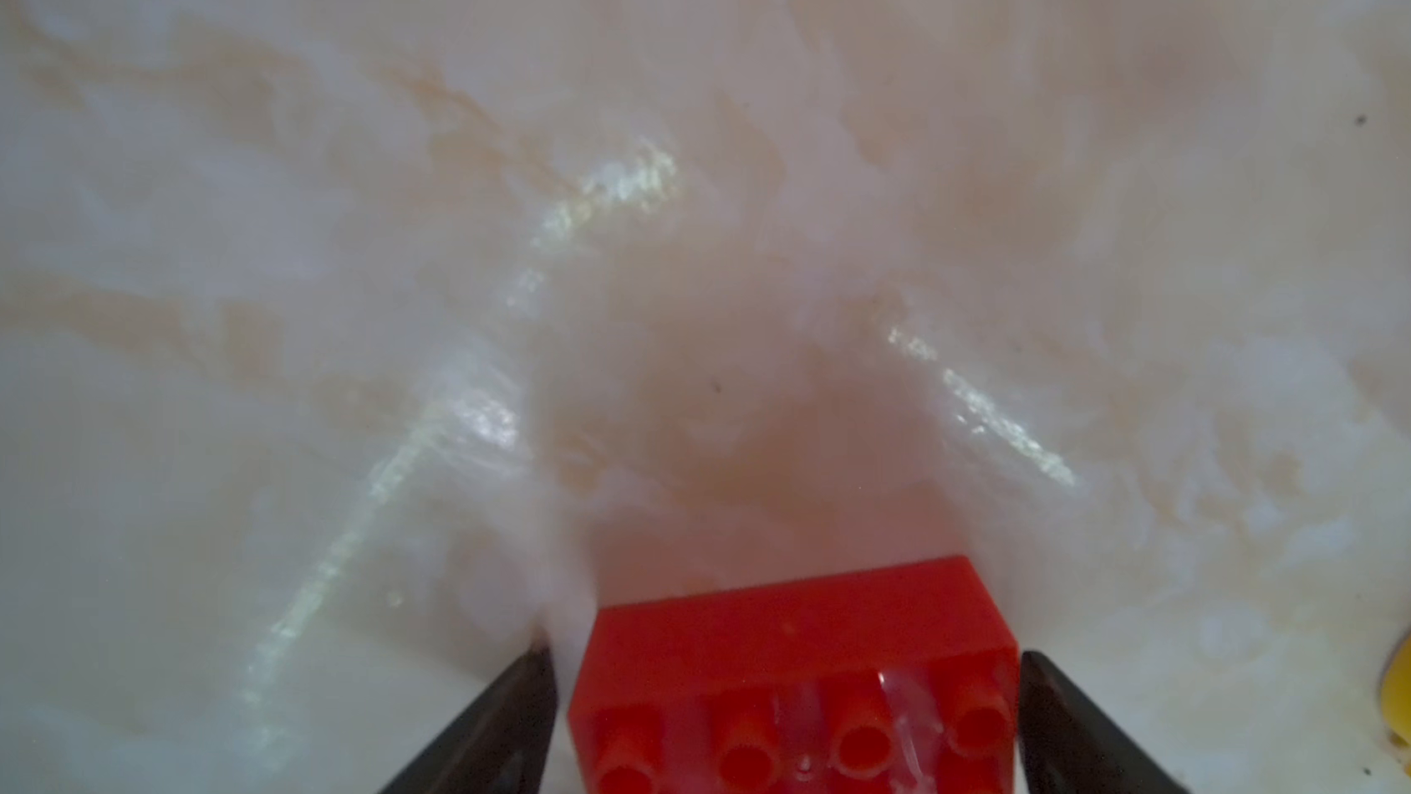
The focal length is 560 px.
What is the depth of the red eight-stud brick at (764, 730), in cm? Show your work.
Actual size: about 6.3 cm
Edges: (578, 758), (1018, 692)
Size in pixels = sqrt((1018 - 578)^2 + (758 - 692)^2) = 445 px
Depth = focal length * actual size / size in pixels = 560 * 6.3 / 445 = 7.9 cm
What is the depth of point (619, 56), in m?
0.07
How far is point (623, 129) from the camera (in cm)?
7.4
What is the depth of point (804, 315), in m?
0.08
